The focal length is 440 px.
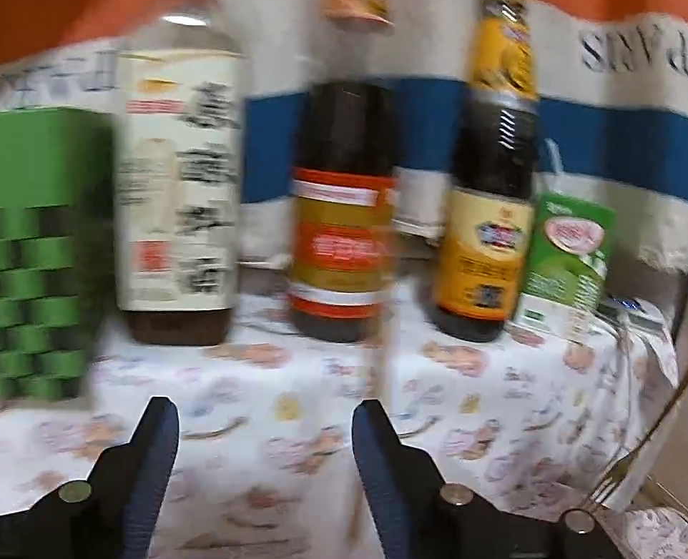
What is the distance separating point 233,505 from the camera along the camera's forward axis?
24.9 cm

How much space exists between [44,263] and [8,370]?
5.9 cm

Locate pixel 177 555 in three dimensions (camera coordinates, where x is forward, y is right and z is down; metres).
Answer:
(0.240, -0.105, 0.189)

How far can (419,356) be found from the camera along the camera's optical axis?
0.873ft

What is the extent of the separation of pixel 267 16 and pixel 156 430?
8.98 inches

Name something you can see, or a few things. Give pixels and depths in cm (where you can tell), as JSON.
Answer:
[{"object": "white label", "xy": [182, 161], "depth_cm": 20.3}, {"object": "yellow-labelled dark bottle", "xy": [493, 176], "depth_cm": 26.4}, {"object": "fork", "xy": [620, 470]}, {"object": "red-capped bottle", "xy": [346, 161], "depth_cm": 24.0}, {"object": "patterned cloth", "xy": [278, 462], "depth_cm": 24.8}, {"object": "chopstick", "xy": [375, 364], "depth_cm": 25.1}]

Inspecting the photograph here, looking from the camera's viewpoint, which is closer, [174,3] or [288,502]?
[174,3]

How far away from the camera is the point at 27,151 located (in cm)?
13.0

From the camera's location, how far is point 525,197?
26.9 cm

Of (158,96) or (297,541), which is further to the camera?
(297,541)

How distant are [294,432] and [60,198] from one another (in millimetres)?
177

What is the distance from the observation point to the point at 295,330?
273 mm

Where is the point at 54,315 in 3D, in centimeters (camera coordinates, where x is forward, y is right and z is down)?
(15.5, -12.0, 1.5)

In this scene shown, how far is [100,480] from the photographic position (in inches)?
2.93

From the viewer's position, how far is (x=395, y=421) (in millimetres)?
269

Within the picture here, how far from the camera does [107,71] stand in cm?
24.5

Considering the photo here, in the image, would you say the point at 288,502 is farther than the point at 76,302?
Yes

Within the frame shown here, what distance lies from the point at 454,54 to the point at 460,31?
18 millimetres
